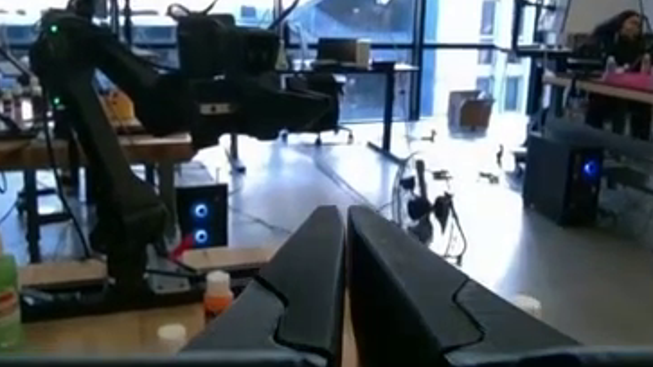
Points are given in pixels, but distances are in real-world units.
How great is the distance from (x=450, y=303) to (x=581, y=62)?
4.078 metres

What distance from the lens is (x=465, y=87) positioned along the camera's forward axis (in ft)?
17.527

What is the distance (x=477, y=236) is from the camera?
3403 mm

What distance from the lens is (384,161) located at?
4.752 m

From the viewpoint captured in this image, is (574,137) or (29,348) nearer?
(29,348)

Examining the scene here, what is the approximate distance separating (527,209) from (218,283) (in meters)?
3.442

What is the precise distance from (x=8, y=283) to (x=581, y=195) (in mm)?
3415

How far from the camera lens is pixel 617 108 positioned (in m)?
3.569

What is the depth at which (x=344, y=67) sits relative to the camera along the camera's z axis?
4.386m

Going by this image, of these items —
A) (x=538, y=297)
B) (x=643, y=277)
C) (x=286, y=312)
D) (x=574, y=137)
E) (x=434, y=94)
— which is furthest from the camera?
(x=434, y=94)

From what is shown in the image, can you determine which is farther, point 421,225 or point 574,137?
point 574,137

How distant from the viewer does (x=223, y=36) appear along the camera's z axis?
61.0 cm

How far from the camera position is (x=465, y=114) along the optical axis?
5.261 metres

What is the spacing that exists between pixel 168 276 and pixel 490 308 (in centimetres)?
82.9

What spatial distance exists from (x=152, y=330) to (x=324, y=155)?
13.419 feet

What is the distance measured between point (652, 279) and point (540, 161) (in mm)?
975

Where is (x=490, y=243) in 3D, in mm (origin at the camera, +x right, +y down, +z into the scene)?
(902, 328, 3320)

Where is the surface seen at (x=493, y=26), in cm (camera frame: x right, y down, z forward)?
(151.4, -143.0, 527.3)

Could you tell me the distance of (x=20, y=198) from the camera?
9.206ft

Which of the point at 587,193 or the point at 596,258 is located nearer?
the point at 596,258

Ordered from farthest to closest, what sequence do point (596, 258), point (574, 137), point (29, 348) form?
point (574, 137), point (596, 258), point (29, 348)

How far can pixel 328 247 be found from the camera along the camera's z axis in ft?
0.287

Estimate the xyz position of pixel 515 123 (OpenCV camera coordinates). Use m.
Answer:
(1.706, -0.552, 5.352)
